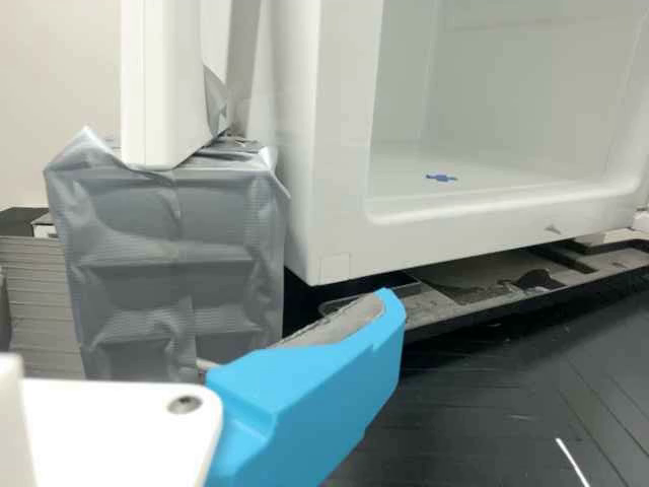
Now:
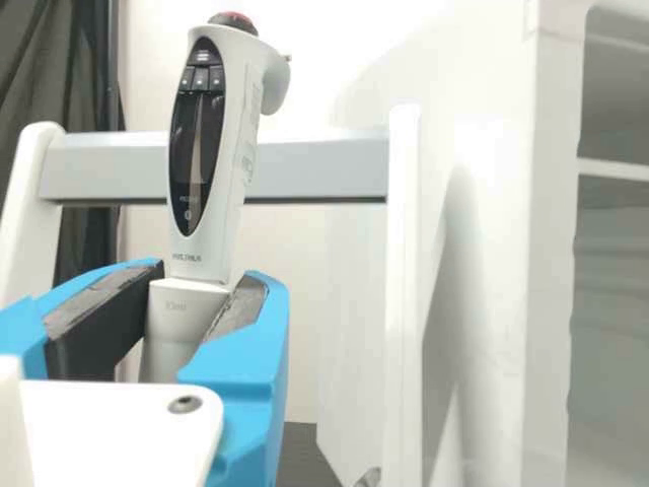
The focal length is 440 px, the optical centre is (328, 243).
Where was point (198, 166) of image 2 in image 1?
out of view
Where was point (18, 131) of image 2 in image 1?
out of view
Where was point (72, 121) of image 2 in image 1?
out of view
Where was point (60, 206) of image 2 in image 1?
out of view
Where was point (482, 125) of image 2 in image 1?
out of view
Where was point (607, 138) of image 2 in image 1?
out of view
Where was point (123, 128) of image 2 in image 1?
out of view
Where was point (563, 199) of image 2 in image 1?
out of view
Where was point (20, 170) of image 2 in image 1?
out of view
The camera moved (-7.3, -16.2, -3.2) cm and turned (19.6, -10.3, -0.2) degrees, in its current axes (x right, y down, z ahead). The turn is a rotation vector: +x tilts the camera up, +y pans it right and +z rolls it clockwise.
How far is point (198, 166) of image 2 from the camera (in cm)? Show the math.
Same point in image 1: out of view, so can't triangulate
Depth: about 12.8 cm
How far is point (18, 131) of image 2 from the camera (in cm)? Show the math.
Same point in image 1: out of view, so can't triangulate
Depth: about 108.0 cm
